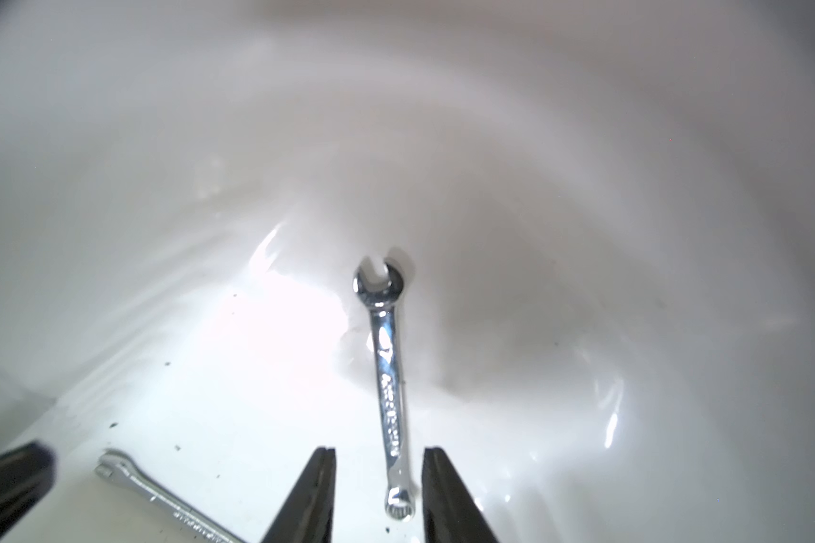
**Question:** From the fingertips, how far forward (along the gripper axis) is the wrench at pixel (377, 301)? Give it in meters. Round it.
**Answer:** 0.02 meters

**Question:** In tool terms, how much left/right and up/down until the tool tip points at the wrench at pixel (377, 301)? Give it in meters. Round it.
**Answer:** 0.00 meters to the right and 0.04 meters up

